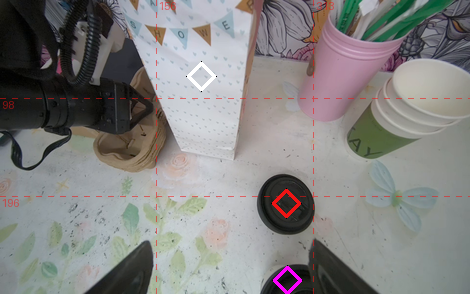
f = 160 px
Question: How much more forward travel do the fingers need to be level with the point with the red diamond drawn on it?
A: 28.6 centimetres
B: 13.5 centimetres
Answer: B

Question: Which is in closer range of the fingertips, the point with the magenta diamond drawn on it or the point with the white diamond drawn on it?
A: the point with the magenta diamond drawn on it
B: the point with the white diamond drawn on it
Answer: A

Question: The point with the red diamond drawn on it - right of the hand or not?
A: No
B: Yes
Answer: B

